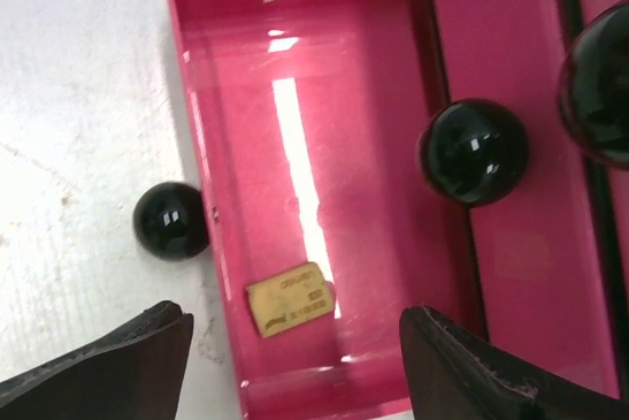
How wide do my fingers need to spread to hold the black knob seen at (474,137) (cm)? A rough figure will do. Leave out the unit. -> 3
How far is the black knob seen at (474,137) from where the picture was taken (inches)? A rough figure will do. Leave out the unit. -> 5
